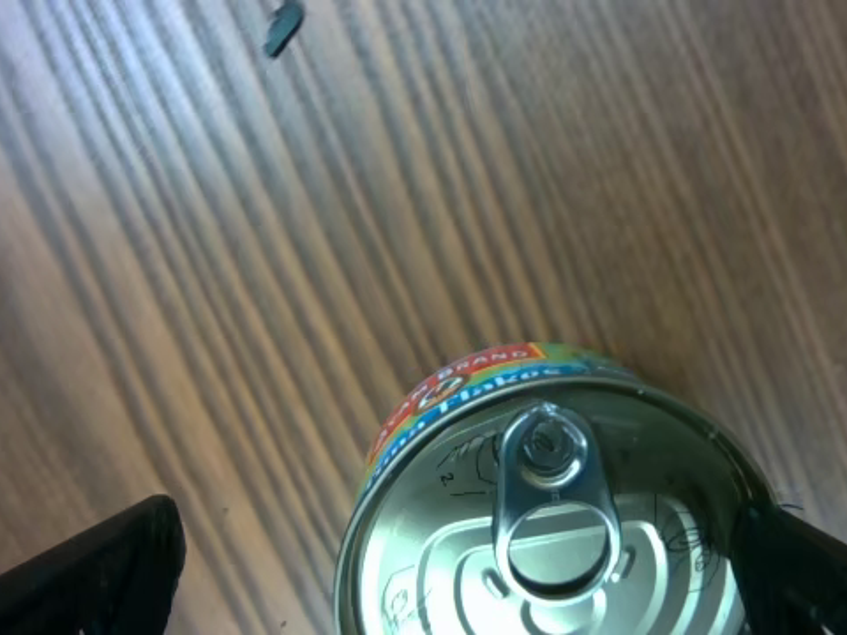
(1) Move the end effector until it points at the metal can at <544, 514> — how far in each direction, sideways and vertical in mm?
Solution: Right 14 mm and up 6 mm.
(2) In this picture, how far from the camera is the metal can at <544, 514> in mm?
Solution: 89 mm.
